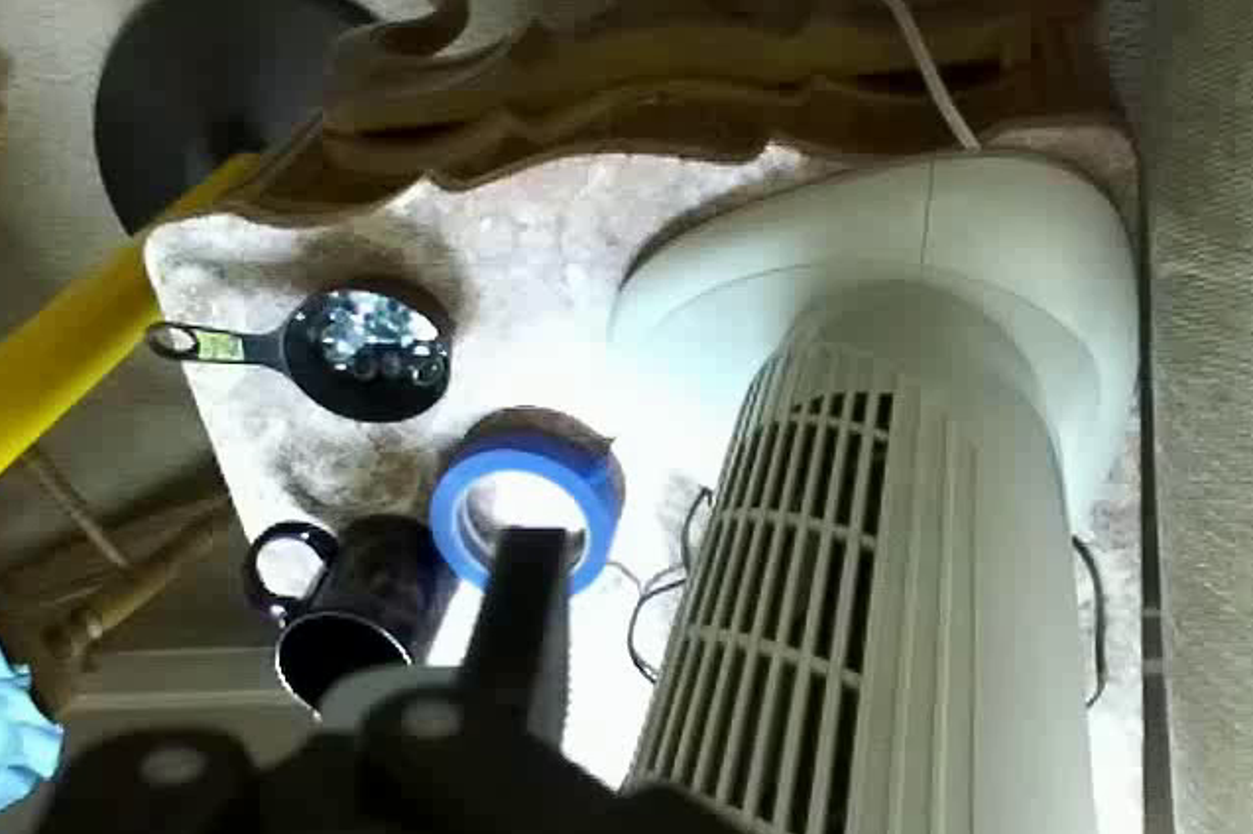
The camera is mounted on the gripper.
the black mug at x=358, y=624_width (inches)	4.0
